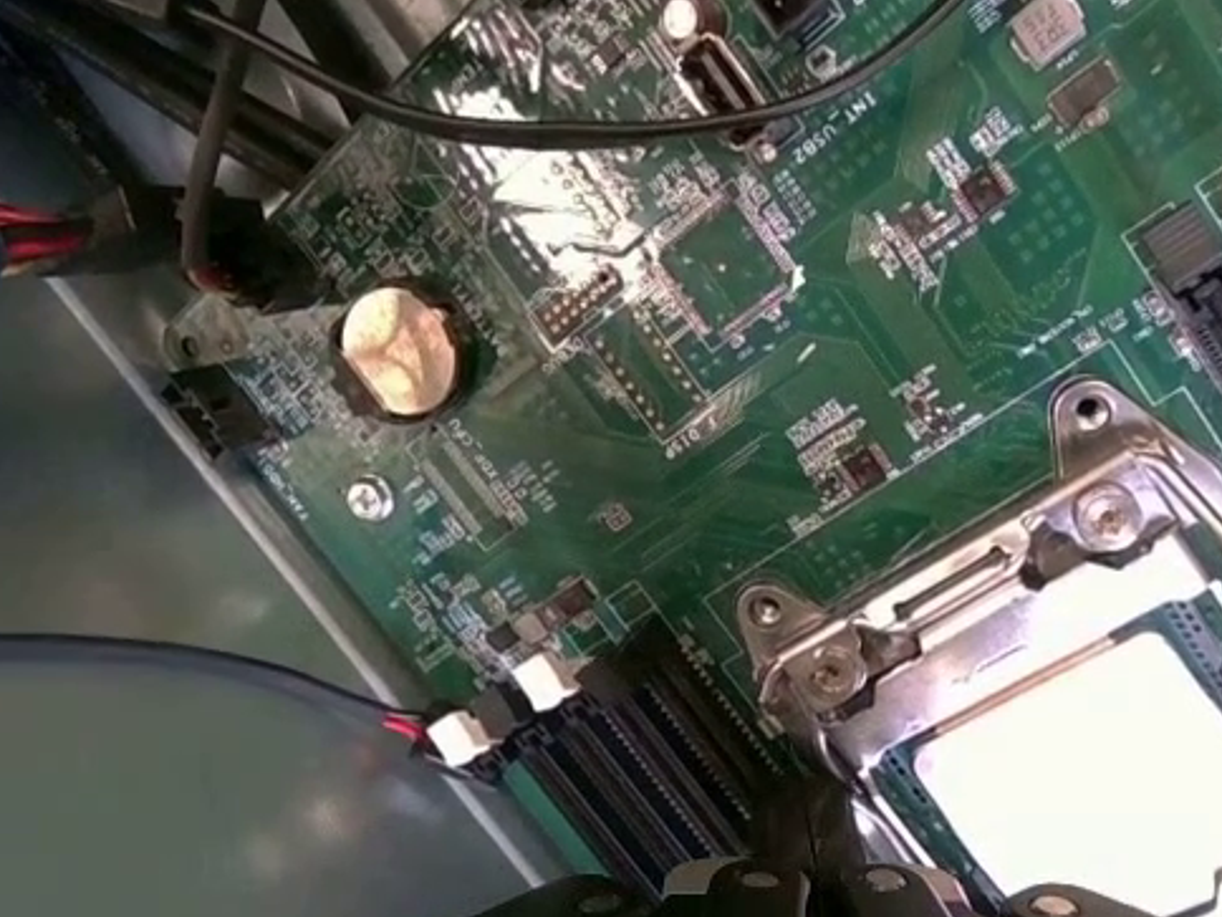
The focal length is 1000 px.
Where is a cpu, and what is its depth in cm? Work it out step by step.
Pixel: (1104, 769)
Edge pixels: (990, 877), (1219, 710)
Size in pixels = √((1219 - 990)² + (877 - 710)²) = 283 px
Physical size ≈ 4.3 cm
Depth = focal length · physical size / size in pixels = 1000 · 4.3 / 283 = 15.2 cm
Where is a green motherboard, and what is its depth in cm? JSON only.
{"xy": [677, 433], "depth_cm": 15.3}
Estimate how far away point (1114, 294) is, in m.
0.131
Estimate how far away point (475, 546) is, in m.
0.169
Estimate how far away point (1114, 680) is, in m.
0.141
